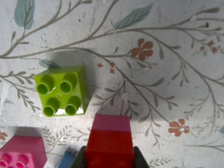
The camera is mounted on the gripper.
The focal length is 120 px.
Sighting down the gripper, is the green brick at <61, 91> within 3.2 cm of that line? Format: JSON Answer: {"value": false}
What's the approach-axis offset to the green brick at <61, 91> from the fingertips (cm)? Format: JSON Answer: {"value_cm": 0.9}
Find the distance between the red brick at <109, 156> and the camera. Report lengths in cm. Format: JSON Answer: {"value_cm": 7.8}
